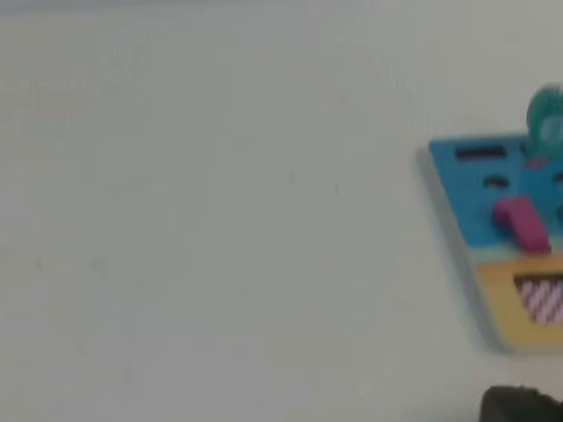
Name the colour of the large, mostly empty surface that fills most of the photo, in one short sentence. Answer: The surface is a pale greyish white.
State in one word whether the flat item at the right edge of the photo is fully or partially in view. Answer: Partially
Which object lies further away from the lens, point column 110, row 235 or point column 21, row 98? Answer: The farther one is point column 21, row 98.
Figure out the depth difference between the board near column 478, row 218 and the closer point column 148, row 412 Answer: By about 0.101 m.
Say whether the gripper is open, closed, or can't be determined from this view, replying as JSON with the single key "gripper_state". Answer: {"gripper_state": "can't be determined"}
